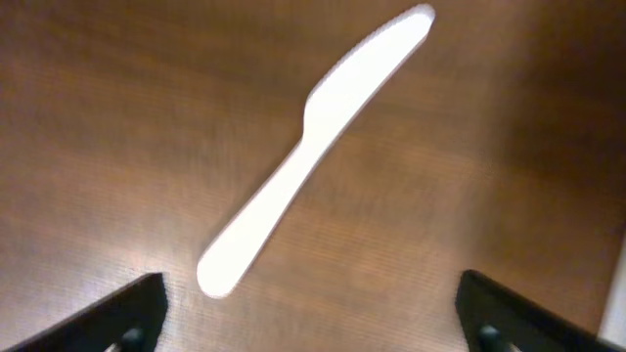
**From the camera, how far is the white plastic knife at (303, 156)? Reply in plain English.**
That's 16.3 cm.

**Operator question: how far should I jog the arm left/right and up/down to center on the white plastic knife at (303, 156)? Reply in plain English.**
0.5 cm to the left and 1.0 cm up, roughly.

